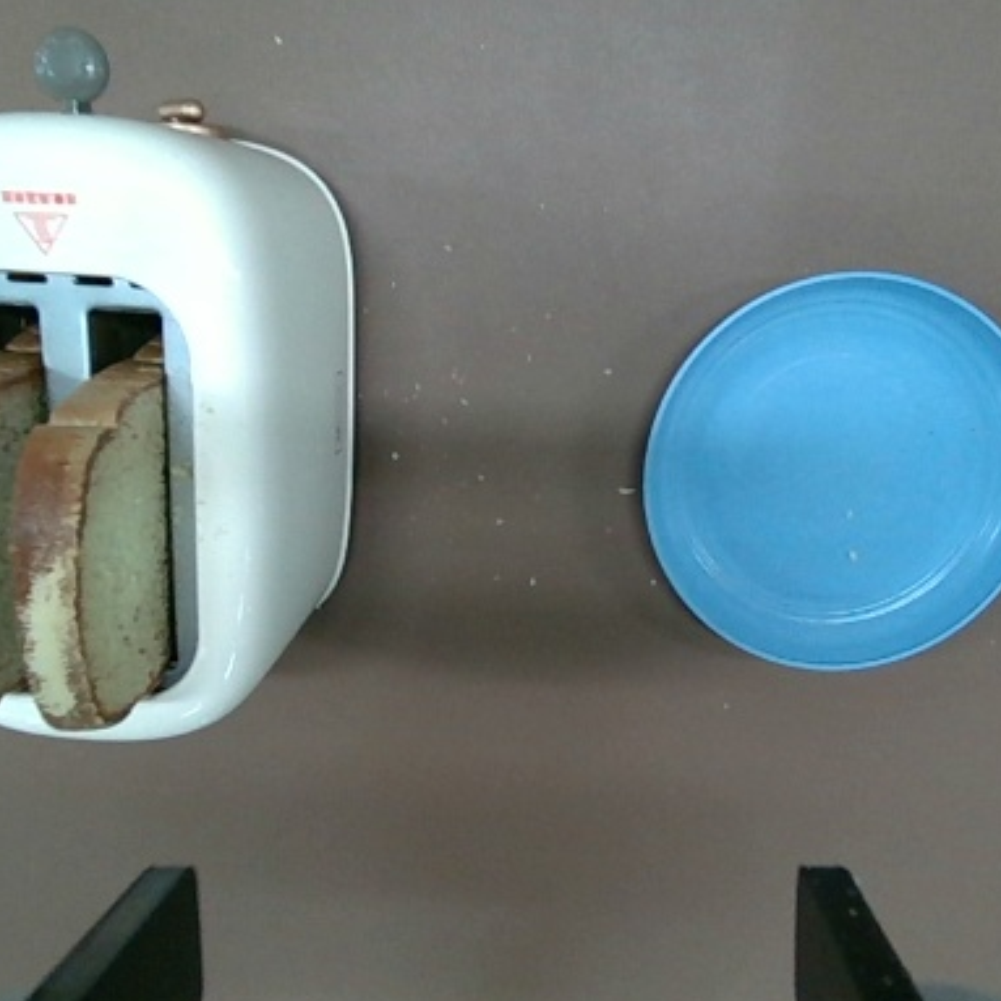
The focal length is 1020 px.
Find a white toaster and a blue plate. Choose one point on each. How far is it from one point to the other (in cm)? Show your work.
White toaster: at (254, 286), depth ≈ 34.3 cm
Blue plate: at (853, 471), depth ≈ 51.0 cm
Gap in the image plane ≈ 25.7 cm
Depth gap = 51.0 - 34.3 = 16.7 cm
Distance = sqrt(gap in the image plane^2 + depth gap^2) = sqrt(25.7^2 + 16.7^2) = 30.6 cm
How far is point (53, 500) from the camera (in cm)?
28.0
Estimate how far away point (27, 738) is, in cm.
54.9
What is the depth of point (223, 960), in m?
0.59
